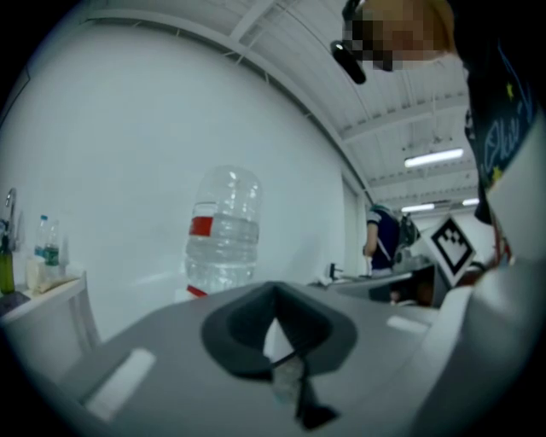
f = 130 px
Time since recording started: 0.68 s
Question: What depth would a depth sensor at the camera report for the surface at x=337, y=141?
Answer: ~184.5 centimetres

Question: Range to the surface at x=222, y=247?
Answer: ~33.6 centimetres

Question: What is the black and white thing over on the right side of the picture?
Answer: A square, tag-like marker

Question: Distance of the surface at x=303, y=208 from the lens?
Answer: ~113.8 centimetres

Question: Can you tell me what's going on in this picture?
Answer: A fisheye view from a gripper shows a white-walled room with a large clear water jug in front, smaller bottles on the left, and people on the right.

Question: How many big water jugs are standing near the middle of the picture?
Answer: There is one big water jug.

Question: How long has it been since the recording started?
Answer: 0.68 seconds

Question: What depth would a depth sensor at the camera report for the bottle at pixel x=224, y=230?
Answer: ~34.7 centimetres

